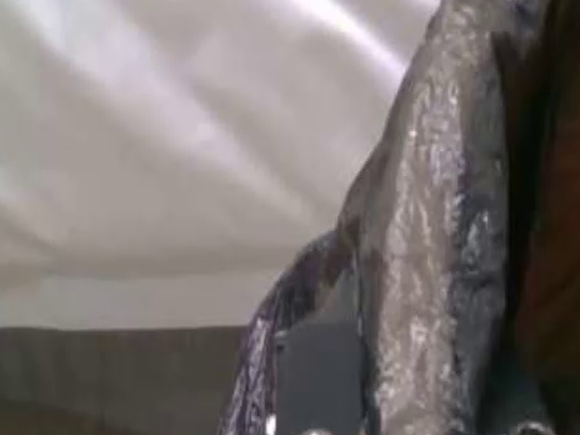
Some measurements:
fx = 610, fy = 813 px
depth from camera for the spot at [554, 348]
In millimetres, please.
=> 209 millimetres.
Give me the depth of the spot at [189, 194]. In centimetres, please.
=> 31.5 centimetres.
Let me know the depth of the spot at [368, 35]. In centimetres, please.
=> 29.2 centimetres.
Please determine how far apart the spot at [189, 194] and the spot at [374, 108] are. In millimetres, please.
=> 98 millimetres.
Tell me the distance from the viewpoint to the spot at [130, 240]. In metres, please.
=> 0.328 metres.
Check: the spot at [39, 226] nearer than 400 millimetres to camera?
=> Yes.
